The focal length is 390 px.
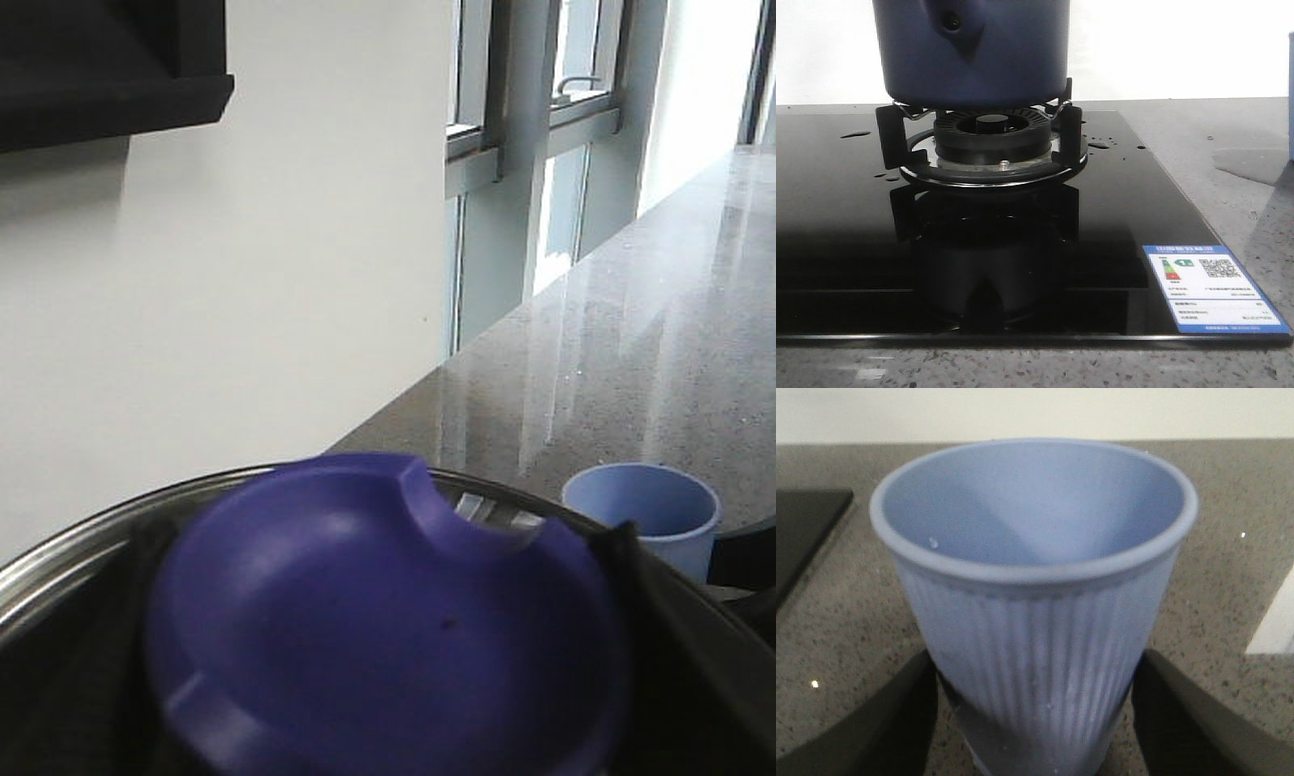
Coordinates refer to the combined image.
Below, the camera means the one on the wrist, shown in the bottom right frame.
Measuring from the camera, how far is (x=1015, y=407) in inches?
15.22

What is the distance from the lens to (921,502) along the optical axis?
105 mm

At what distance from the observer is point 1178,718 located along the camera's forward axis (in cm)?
8.4

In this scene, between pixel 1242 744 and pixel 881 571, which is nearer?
pixel 1242 744

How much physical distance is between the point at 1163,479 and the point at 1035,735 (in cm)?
7.2

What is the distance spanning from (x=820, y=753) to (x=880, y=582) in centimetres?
18.9

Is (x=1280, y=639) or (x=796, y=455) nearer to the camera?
(x=1280, y=639)

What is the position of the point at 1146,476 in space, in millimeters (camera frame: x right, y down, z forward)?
(29, -26, 107)

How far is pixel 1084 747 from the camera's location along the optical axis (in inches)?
4.34

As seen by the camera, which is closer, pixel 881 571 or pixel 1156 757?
pixel 1156 757

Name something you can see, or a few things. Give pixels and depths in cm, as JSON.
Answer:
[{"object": "pale blue ribbed cup", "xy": [1035, 590], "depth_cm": 6.5}]

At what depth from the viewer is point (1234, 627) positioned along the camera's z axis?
21.5 cm

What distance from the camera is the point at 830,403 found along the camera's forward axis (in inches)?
14.80

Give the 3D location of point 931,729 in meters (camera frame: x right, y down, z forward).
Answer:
(-0.028, 0.042, 0.107)

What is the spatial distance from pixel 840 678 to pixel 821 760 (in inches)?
5.55

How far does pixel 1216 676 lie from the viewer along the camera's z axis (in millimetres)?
192

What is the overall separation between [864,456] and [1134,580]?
0.372m

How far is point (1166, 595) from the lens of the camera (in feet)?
0.767
